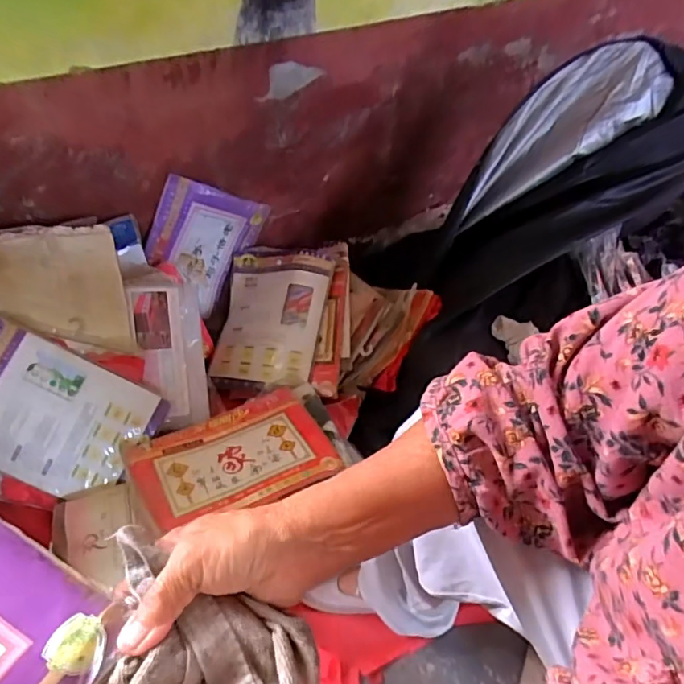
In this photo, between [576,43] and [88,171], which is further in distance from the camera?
[576,43]

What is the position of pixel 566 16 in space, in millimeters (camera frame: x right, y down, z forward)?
(516, -738, 1346)

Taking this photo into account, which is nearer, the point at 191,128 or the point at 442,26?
the point at 191,128

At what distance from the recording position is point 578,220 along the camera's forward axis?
36.26 inches

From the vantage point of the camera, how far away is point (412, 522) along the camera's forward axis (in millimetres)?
306

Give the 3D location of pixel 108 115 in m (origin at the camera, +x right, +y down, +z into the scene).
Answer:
(-0.325, -0.303, 0.742)

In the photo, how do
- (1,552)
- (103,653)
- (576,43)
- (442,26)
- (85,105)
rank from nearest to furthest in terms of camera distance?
(103,653) → (1,552) → (85,105) → (442,26) → (576,43)

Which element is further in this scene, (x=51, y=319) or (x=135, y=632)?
(x=51, y=319)

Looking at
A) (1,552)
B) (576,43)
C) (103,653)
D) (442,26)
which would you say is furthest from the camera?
(576,43)

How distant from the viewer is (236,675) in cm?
24.7

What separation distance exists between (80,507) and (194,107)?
0.615m

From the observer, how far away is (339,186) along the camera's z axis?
3.710 feet

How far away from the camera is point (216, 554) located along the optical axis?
0.253 m

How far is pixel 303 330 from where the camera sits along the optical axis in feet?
3.106

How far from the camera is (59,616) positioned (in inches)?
9.31

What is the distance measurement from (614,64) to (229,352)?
0.808 metres

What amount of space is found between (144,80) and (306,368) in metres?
0.484

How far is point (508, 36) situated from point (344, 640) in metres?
1.255

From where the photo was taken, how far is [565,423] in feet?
1.004

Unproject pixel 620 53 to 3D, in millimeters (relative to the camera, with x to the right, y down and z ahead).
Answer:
(446, -454, 932)

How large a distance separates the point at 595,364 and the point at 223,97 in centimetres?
72.7

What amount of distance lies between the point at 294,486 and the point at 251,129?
0.585 metres

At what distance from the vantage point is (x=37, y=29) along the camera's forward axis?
25.24 inches
